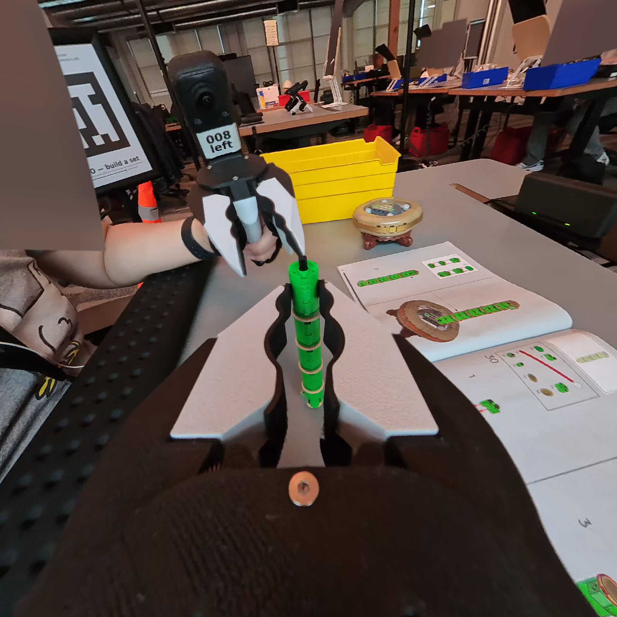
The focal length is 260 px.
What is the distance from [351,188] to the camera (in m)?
0.467

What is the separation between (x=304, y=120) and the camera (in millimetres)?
1431

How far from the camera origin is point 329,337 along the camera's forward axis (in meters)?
0.108

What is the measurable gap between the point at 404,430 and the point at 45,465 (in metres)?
0.268

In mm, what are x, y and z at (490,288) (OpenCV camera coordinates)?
(207, -22, 294)

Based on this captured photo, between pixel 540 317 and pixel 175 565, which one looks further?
pixel 540 317

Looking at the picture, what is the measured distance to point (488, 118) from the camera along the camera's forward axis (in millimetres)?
2428

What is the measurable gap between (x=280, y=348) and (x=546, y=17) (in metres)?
2.615

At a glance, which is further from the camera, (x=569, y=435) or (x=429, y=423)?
(x=569, y=435)

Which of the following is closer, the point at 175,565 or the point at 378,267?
the point at 175,565

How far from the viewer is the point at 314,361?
17.7 centimetres

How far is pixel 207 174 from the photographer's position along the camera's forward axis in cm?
26.1

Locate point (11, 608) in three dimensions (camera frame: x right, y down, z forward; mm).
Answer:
(-155, 157, 136)

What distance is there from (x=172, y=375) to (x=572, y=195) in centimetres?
51.7

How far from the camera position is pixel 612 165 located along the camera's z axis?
227.0 centimetres

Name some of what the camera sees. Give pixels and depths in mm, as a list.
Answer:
- open instruction booklet [467, 300]: 283 mm
- stalk [308, 337]: 162 mm
- yellow bin [334, 180]: 456 mm

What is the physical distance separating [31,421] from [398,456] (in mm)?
334

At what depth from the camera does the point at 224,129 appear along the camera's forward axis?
9.83 inches
